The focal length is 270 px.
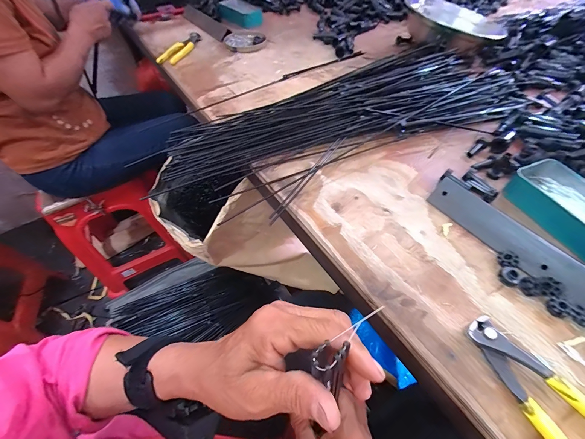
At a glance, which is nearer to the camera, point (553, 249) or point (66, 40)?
point (553, 249)

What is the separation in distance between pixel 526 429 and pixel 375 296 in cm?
14.5

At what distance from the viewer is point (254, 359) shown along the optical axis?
0.557ft

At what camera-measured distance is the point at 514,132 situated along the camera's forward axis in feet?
1.352

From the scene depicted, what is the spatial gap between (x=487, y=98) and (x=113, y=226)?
5.080 feet

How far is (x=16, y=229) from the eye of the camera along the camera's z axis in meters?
1.328

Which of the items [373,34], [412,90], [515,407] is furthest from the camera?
[373,34]

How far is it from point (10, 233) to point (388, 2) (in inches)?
74.59

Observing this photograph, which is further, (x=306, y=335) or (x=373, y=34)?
(x=373, y=34)

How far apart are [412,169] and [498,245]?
5.89 inches

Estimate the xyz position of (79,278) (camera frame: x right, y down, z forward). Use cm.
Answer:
(-95.1, 26.1, 119.4)

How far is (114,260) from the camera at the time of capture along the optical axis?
4.093 feet

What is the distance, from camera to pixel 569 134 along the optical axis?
383 mm

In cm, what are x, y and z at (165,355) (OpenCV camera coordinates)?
(-10.3, 11.0, 21.8)

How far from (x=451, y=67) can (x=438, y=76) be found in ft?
0.127

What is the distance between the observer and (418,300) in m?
0.273

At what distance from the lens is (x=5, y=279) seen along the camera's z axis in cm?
111.7

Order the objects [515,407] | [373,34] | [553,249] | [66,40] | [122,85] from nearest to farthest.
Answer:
1. [515,407]
2. [553,249]
3. [66,40]
4. [373,34]
5. [122,85]

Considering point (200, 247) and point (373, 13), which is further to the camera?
point (373, 13)

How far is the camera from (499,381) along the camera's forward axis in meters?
0.229

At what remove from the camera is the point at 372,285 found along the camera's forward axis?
284 millimetres

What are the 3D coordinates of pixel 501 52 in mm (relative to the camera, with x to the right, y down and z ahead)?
(459, -368, 589)
